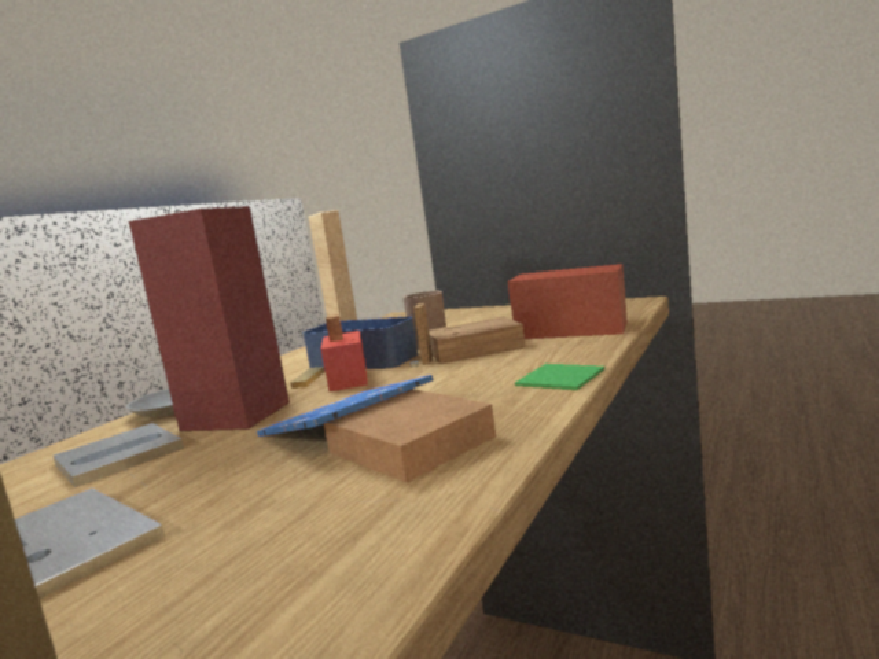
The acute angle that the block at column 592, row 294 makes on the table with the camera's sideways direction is 22 deg.
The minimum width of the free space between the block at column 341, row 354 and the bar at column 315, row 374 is 1.7 centimeters.
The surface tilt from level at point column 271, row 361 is 90 deg.
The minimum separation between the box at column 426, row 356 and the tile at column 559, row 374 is 14.9 centimeters.
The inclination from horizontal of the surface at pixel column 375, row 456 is 90 deg.
